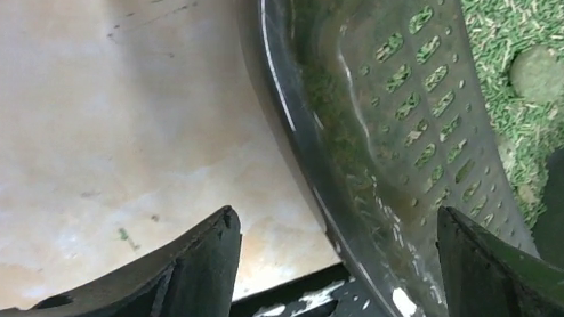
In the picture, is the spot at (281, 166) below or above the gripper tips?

above

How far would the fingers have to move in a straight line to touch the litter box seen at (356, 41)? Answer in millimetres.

58

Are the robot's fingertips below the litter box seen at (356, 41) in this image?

yes

